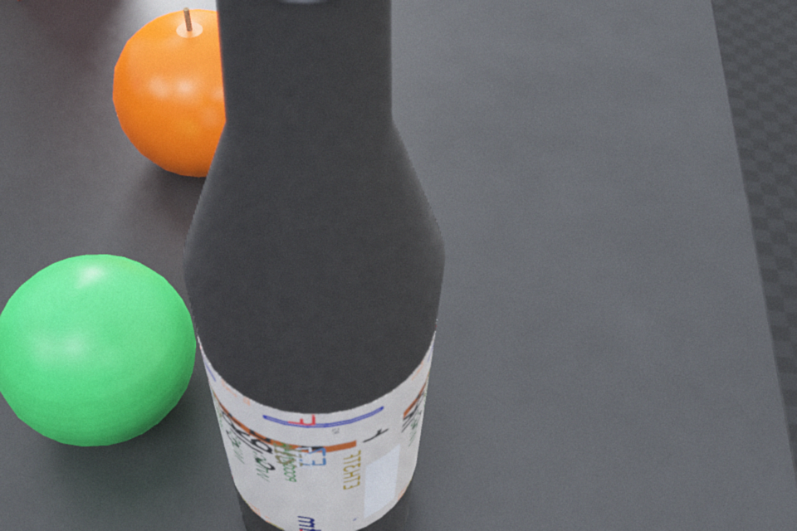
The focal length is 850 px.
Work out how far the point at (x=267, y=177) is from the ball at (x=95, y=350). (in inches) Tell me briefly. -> Around 5.4 inches.
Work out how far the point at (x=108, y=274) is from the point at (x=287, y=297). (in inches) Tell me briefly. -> Around 5.3 inches.
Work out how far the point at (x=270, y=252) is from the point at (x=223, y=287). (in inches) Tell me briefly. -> Around 0.6 inches.
